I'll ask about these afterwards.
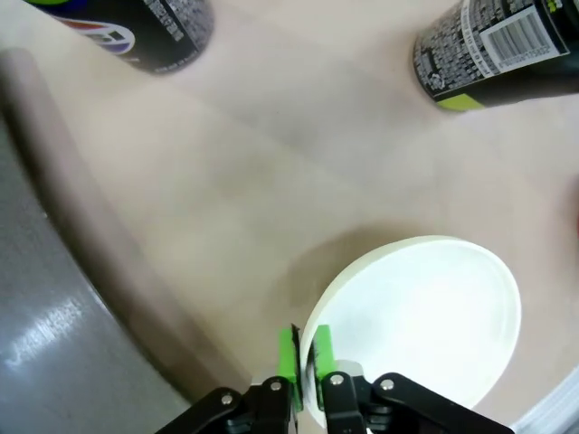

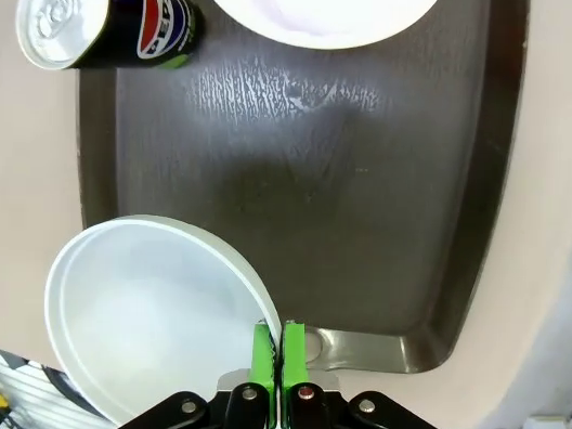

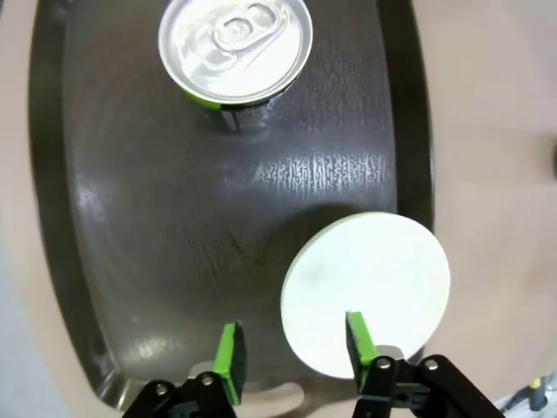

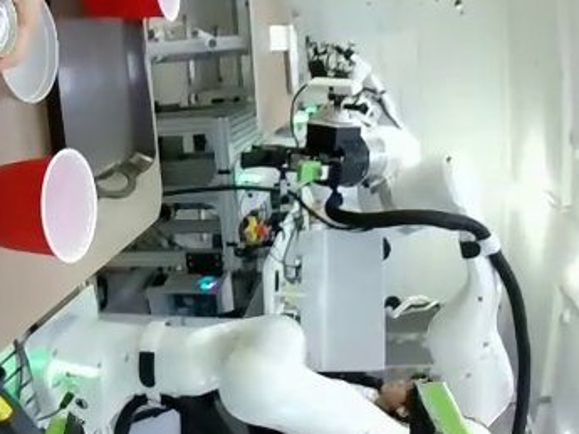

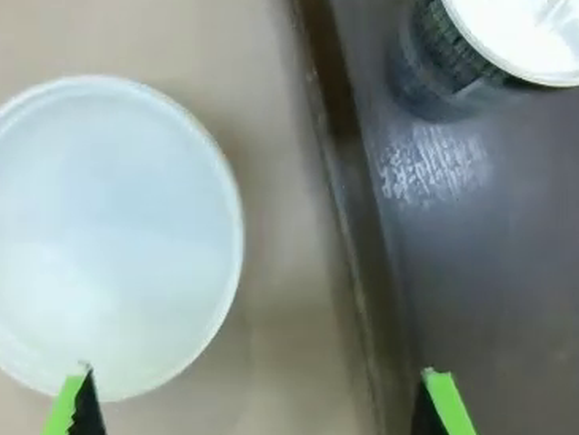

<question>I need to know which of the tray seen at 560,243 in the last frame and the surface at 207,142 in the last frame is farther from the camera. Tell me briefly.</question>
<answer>I think the tray seen at 560,243 in the last frame.</answer>
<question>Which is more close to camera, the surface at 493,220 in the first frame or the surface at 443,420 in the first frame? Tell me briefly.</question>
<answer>The surface at 443,420 in the first frame is closest.</answer>
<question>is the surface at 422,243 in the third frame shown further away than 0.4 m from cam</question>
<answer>Nope</answer>
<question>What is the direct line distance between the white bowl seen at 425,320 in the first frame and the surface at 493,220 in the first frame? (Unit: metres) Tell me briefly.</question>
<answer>approx 0.073 m</answer>
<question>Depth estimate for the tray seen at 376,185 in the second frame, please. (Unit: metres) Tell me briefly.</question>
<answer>0.265 m, roughly.</answer>
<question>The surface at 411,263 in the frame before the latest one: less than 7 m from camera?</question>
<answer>Yep</answer>
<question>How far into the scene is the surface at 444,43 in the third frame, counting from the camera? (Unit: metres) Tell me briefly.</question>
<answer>The surface at 444,43 in the third frame sits about 0.211 m away.</answer>
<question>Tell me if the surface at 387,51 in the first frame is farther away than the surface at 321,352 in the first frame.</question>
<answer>Yep</answer>
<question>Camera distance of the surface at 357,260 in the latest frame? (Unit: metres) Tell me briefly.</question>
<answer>Approximately 0.237 m.</answer>
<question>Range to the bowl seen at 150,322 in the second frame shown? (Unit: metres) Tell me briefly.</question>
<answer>It's about 0.182 m away.</answer>
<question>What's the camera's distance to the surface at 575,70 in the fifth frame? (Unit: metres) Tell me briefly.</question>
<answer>About 0.115 m from the camera.</answer>
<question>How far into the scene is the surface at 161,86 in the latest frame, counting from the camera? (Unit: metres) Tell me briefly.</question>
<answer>0.234 m or so.</answer>
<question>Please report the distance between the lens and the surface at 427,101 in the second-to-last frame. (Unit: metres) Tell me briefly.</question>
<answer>It's roughly 4.337 m from the lens.</answer>
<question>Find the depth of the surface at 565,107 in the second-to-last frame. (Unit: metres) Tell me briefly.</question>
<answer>Roughly 3.547 m.</answer>
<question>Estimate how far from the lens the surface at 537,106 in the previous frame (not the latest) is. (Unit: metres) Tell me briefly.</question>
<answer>Somewhere near 3.947 m.</answer>
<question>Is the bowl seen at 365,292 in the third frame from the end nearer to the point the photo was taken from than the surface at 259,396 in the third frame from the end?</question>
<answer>Yep</answer>
